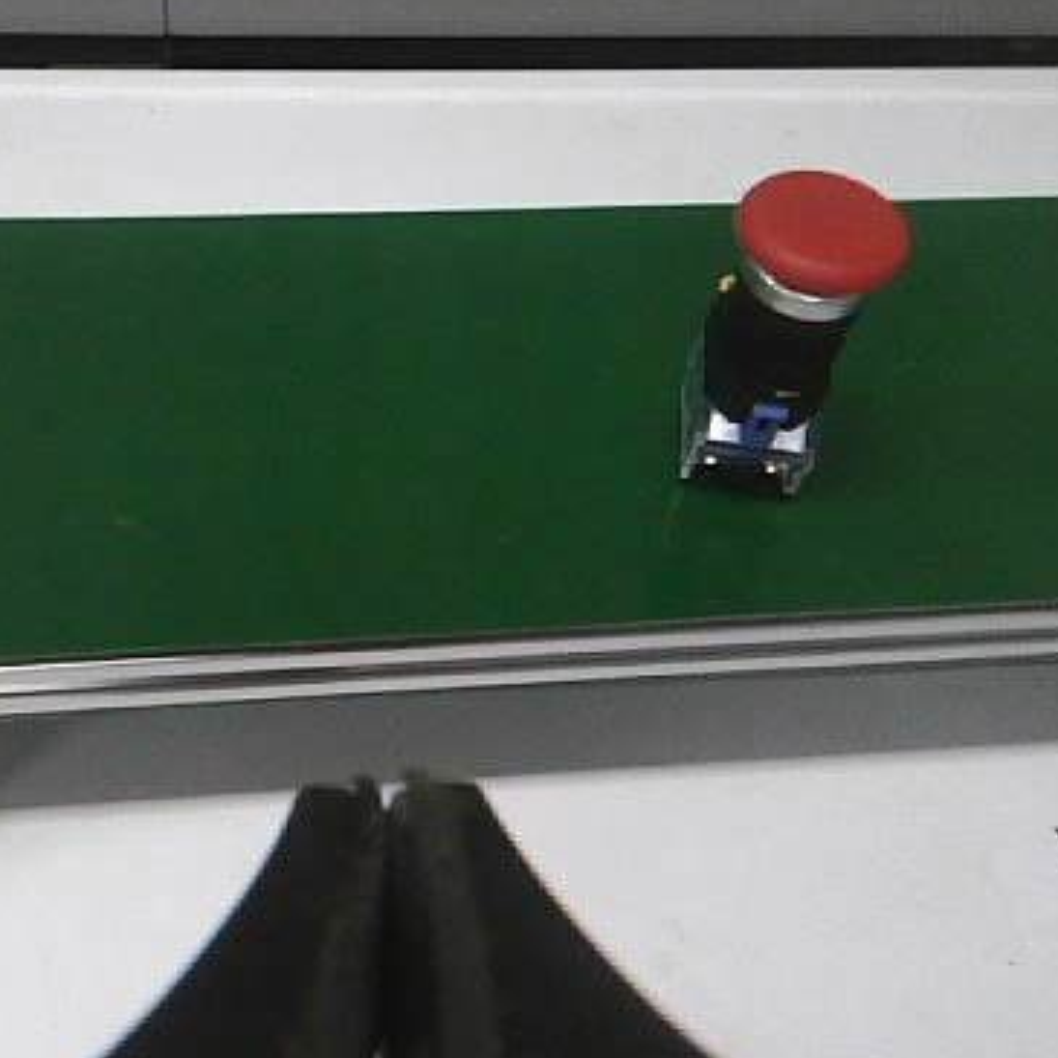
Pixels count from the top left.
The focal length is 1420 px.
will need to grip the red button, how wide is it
About 3.7 cm, judging by the image.
